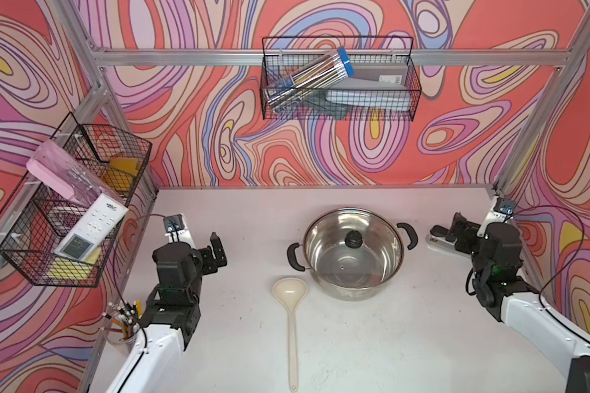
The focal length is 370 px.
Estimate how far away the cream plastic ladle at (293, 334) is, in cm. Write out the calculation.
Edges: (293, 276), (293, 392)
True size ≈ 26.9 cm
Apparent size = 392 - 276 = 116 px
Distance = focal length × true size / apparent size = 370 × 26.9 / 116 = 85.8 cm
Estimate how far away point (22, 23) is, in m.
0.713
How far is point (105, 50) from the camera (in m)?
0.889
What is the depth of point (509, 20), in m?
0.872
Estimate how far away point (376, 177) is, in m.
1.243
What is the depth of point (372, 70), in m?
0.899
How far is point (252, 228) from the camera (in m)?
1.310
